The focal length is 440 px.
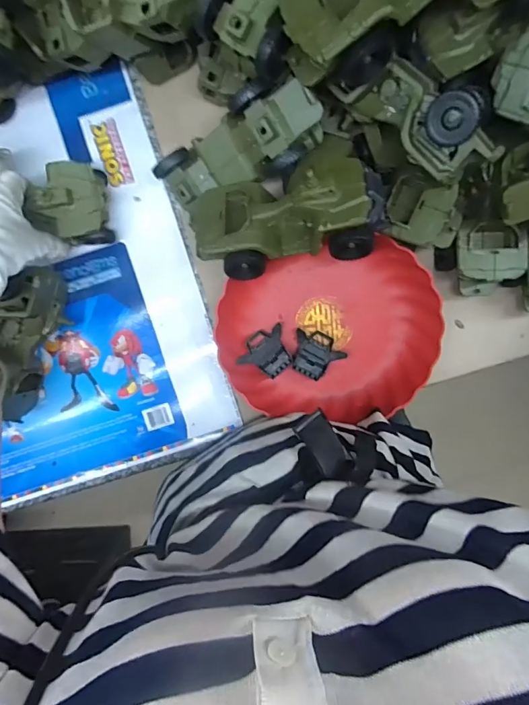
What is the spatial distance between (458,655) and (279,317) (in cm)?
39.9

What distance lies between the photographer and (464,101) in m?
0.375

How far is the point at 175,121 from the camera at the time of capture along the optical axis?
0.528 m

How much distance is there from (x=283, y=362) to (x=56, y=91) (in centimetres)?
42.3

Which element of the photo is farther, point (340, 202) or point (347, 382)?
point (347, 382)

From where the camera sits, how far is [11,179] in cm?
44.1

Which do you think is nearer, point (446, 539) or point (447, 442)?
point (446, 539)

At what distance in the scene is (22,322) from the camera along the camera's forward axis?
491 millimetres

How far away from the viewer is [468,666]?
0.178 metres

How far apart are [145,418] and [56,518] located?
95.2 cm

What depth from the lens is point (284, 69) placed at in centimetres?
39.8

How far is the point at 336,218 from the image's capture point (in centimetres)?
39.4

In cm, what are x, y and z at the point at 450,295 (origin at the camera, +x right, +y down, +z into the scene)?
(23.3, -7.1, 54.6)

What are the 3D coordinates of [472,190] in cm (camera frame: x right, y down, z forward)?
(23.7, -18.5, 49.7)

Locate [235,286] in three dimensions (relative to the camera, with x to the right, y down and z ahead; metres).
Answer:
(-0.033, -0.076, 0.499)

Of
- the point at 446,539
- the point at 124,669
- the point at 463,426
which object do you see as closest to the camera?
the point at 124,669

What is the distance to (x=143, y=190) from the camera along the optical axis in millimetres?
536

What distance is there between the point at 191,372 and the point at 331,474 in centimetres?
25.5

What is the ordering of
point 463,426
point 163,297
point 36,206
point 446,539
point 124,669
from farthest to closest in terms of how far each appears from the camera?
point 463,426 > point 163,297 > point 36,206 > point 446,539 > point 124,669

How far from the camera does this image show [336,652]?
0.193 meters

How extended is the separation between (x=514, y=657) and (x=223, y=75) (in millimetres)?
535

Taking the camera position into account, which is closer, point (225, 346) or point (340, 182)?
point (340, 182)

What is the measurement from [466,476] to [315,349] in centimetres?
120.7
